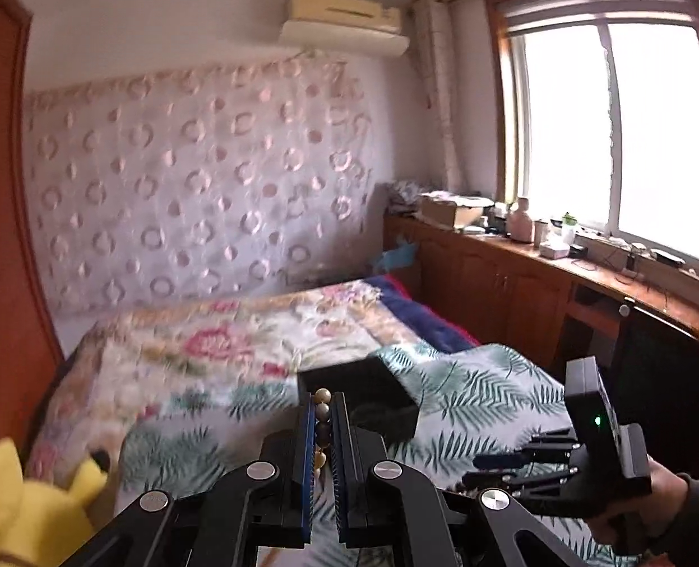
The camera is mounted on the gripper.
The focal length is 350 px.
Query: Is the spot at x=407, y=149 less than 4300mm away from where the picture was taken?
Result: yep
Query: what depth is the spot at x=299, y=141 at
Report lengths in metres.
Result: 2.100m
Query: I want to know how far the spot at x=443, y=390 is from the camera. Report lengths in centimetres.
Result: 51.1cm
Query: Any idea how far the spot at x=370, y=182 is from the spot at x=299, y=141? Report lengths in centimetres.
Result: 59.4cm
